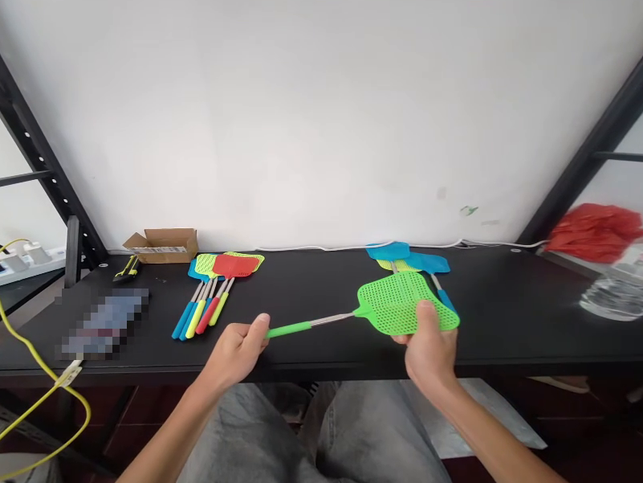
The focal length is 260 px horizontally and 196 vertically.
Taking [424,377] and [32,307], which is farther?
[32,307]

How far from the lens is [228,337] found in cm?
30.7

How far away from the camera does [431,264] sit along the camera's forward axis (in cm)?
64.0

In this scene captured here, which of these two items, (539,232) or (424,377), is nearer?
(424,377)

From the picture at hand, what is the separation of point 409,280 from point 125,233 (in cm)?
66.8

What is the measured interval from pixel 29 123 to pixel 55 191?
0.584 ft

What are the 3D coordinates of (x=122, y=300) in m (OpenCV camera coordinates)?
(-0.372, 0.148, 0.418)

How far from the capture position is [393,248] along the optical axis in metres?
0.703

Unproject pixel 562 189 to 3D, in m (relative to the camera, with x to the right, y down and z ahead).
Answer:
(0.538, -0.160, 0.720)

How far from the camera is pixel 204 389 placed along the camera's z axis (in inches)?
10.40

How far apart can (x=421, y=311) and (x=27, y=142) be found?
30.94 inches

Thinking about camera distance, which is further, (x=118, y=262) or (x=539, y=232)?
(x=539, y=232)

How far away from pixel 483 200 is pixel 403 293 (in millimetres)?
505

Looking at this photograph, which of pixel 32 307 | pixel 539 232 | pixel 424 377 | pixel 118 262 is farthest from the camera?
pixel 539 232

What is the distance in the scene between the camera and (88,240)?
55.2 cm

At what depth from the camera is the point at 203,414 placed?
0.840 feet

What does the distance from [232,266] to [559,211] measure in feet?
2.657

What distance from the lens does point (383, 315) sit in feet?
1.193

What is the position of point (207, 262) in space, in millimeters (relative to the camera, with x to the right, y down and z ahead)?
(-268, 66, 560)

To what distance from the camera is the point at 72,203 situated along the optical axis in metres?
0.488

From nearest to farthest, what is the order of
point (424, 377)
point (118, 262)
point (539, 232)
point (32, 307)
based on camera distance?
point (424, 377) < point (32, 307) < point (118, 262) < point (539, 232)

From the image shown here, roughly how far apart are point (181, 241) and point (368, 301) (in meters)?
0.493

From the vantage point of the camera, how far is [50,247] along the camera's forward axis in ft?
1.770
